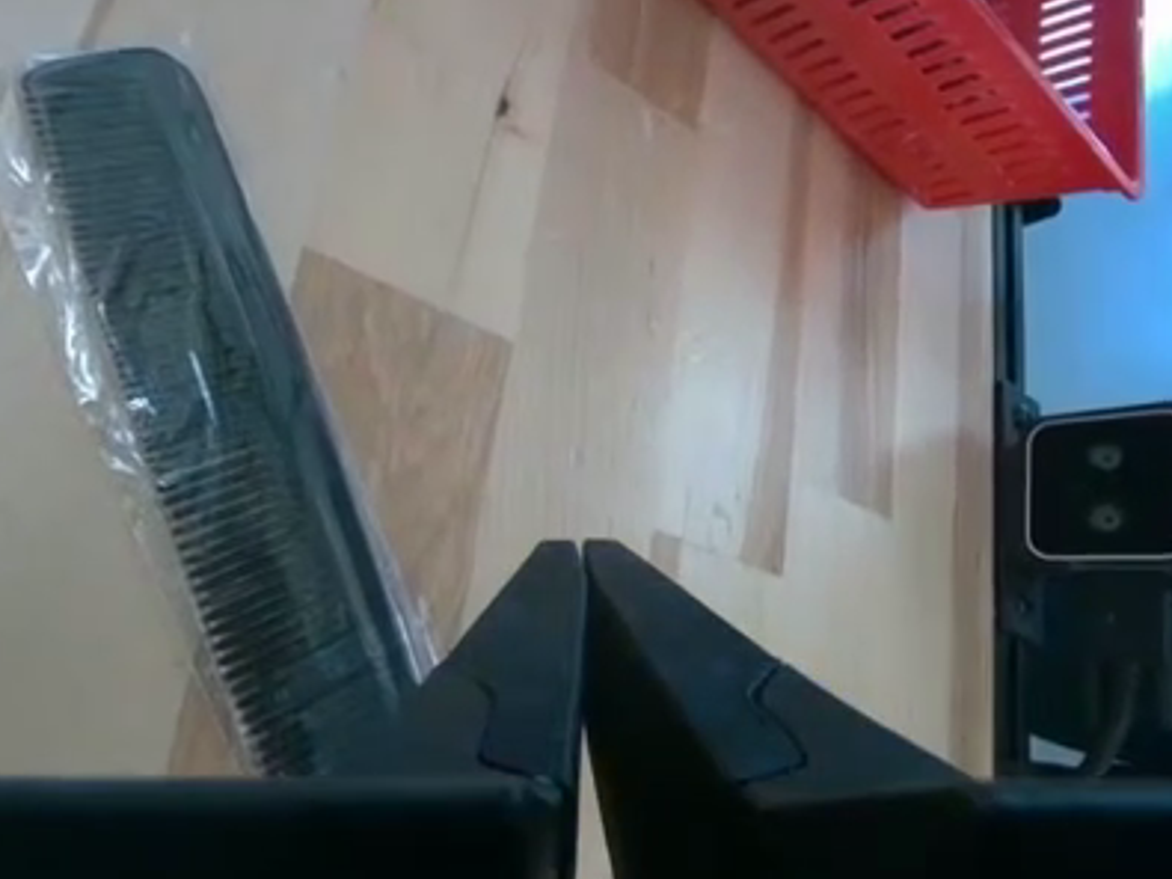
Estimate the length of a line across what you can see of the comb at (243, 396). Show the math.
Real size ~ 3.0 cm
Endpoints: (133, 437), (309, 373)
Size in pixels = sqrt((309 - 133)**2 + (437 - 373)**2) = 187 px
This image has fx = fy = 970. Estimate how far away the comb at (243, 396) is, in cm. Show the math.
Distance = focal length * real size / size in pixels = 970 * 3.0 / 187 = 15.6 cm
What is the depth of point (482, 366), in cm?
18.5
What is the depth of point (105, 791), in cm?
3.4
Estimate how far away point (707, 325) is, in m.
0.227
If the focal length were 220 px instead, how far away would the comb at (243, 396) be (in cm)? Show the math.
Distance = focal length * real size / size in pixels = 220 * 3.0 / 187 = 3.5 cm
